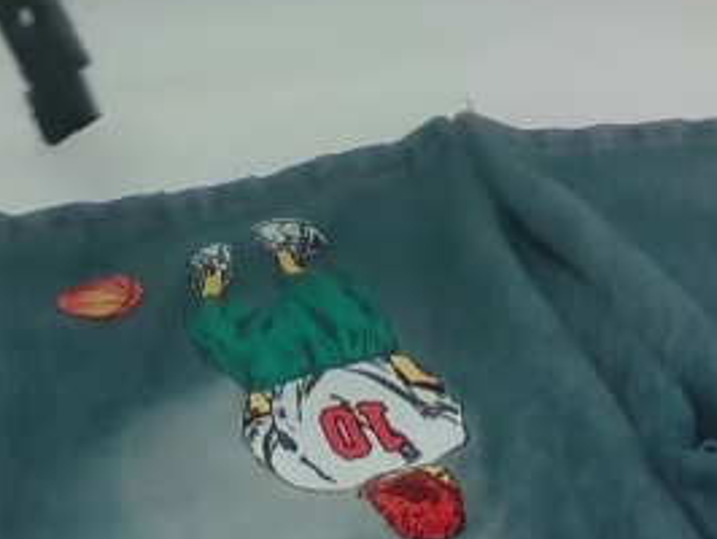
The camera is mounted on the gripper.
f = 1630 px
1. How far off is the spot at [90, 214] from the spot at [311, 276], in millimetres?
approx. 91 millimetres
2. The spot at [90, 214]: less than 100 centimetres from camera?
yep
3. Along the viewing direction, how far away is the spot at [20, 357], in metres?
approx. 0.495 metres
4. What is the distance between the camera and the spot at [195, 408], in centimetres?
approx. 47.3 centimetres
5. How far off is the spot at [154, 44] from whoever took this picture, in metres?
approx. 0.708 metres
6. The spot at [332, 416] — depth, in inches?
approx. 18.4 inches
